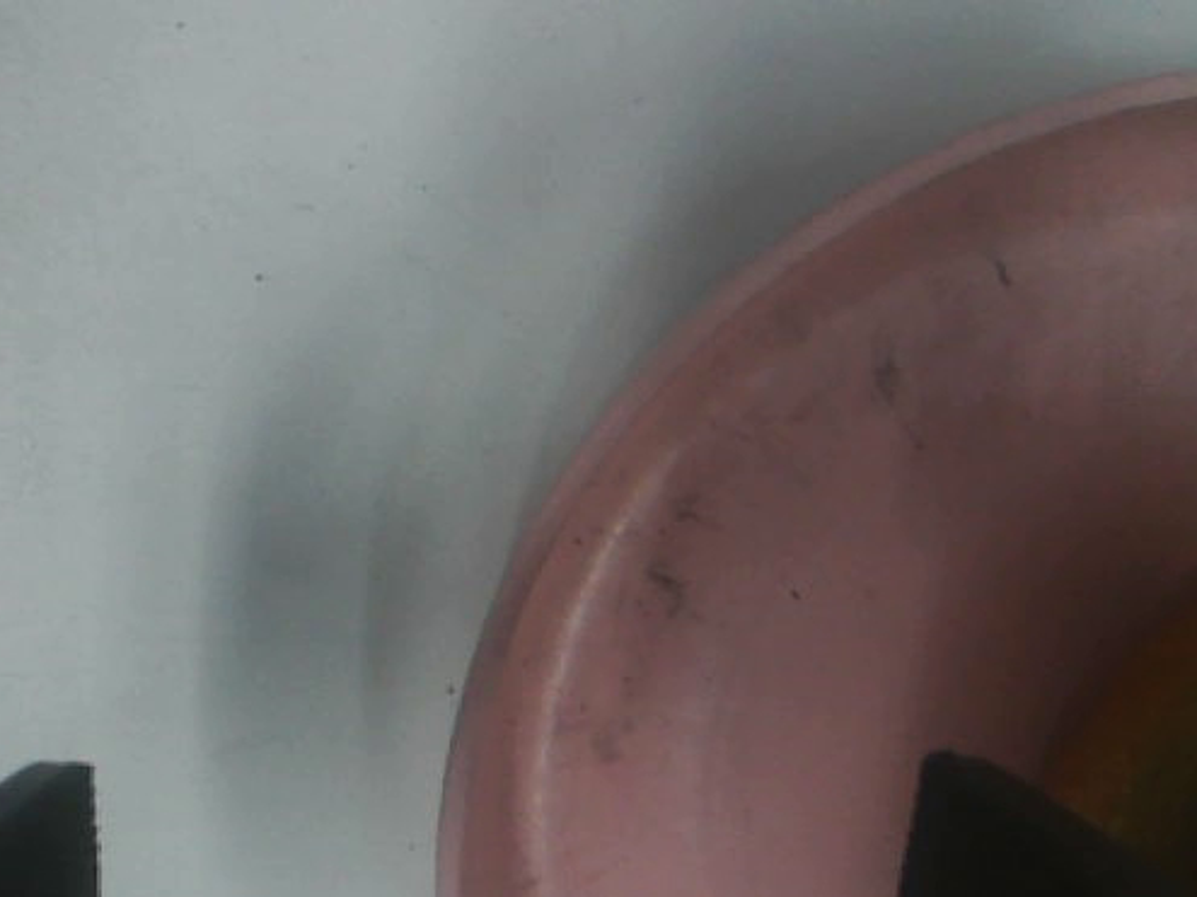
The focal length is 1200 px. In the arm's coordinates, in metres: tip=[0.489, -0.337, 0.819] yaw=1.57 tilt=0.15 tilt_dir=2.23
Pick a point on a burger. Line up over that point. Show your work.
Burger: at (1190, 678)
Spot straight below the gripper: (447, 636)
Gap right in the image ≈ 0.097 m
Gap up in the image ≈ 0.001 m
Image right, in the arm's axes = (cos(yaw), sin(yaw)) = (cos(1.57), sin(1.57)) = (0.001, 1.000)
Image up, in the arm's axes = (-sin(yaw), cos(yaw)) = (-1.000, 0.001)
Move = gap right × image right + gap up × image up = 0.097 × (0.001, 1.000) + 0.001 × (-1.000, 0.001) = (-0.001, 0.097) m
Target = tip + move = (0.489, -0.337) + (-0.001, 0.097) = (0.488, -0.240) m
Length of the move = √((-0.001)² + 0.097²) = 0.097 m
Lined up before the move (within 0.02 m)? 0.097 ≥ 0.02, so no
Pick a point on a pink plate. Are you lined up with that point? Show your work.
Pink plate: at (746, 726)
Spot straight below the gripper: (447, 636)
Gap right in the image ≈ 0.042 m
Gap up in the image ≈ -0.011 m
Image right, in the arm's axes = (cos(yaw), sin(yaw)) = (cos(1.57), sin(1.57)) = (0.001, 1.000)
Image up, in the arm's axes = (-sin(yaw), cos(yaw)) = (-1.000, 0.001)
Move = gap right × image right + gap up × image up = 0.042 × (0.001, 1.000) + (-0.011) × (-1.000, 0.001) = (0.011, 0.042) m
Target = tip + move = (0.489, -0.337) + (0.011, 0.042) = (0.500, -0.295) m
Length of the move = √(0.011² + 0.042²) = 0.043 m
Lined up (within 0.02 m)? 0.043 ≥ 0.02, so no
